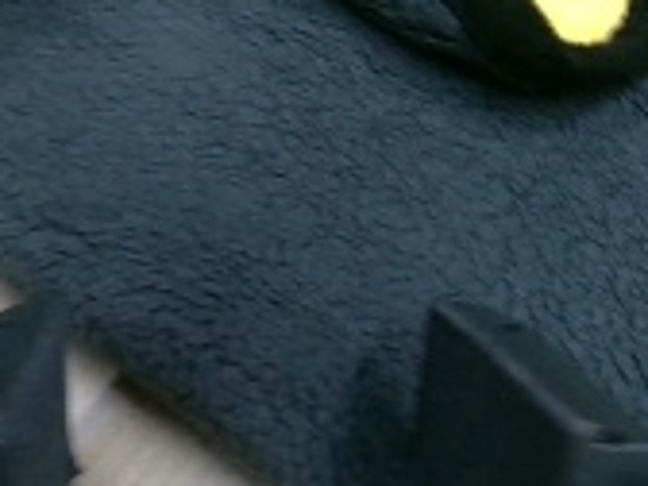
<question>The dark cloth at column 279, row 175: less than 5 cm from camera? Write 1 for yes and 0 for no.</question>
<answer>0</answer>
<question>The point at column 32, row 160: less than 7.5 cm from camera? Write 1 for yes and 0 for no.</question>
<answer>0</answer>
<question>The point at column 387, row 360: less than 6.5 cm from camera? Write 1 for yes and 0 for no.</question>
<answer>0</answer>
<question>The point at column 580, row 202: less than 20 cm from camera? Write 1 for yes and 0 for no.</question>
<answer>1</answer>
